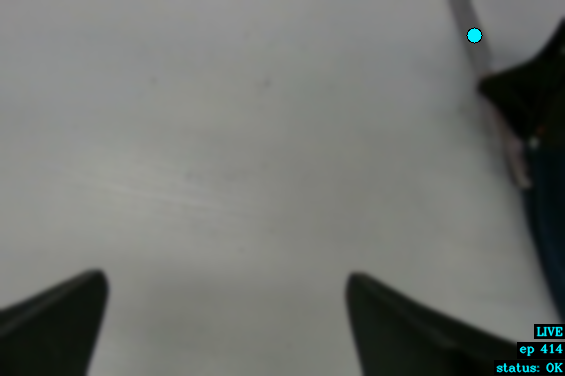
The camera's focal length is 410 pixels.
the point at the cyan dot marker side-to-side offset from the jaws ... Right: 0.225 metres.
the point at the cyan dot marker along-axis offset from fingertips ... 0.307 metres.
